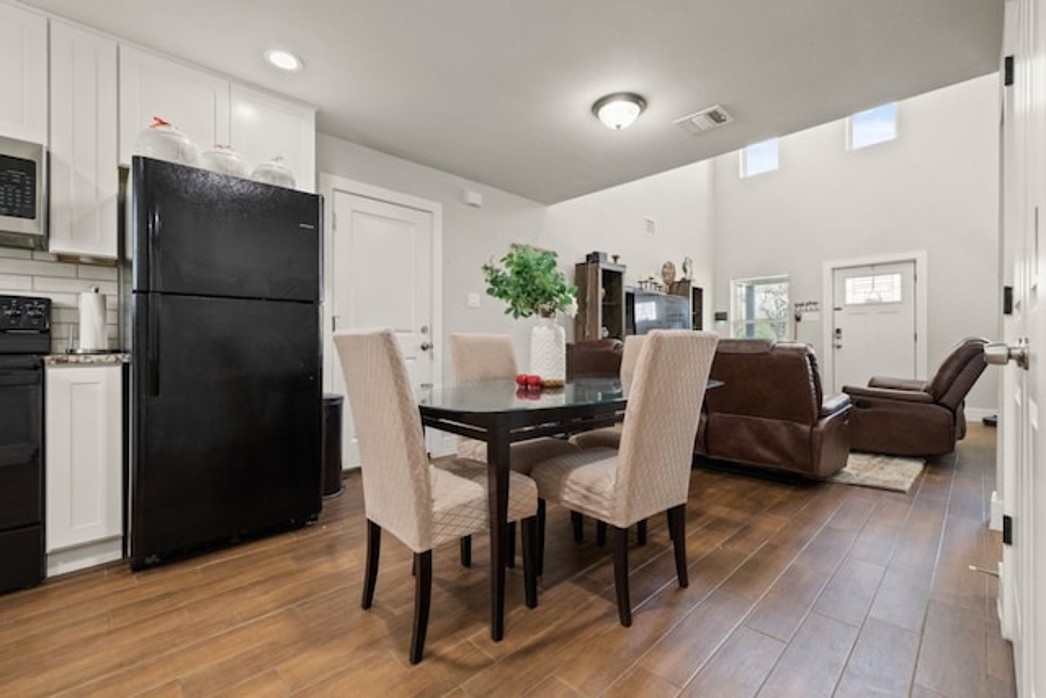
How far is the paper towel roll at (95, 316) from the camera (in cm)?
207.8
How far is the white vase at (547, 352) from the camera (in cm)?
216.8
